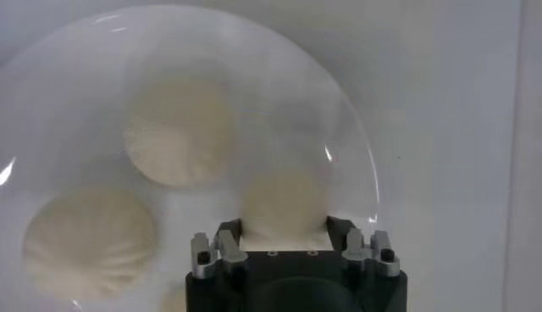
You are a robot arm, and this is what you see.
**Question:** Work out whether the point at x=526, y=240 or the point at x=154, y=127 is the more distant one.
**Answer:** point at x=526, y=240

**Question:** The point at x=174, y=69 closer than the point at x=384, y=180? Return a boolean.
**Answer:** True

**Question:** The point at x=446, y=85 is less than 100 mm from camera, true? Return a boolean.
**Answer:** False

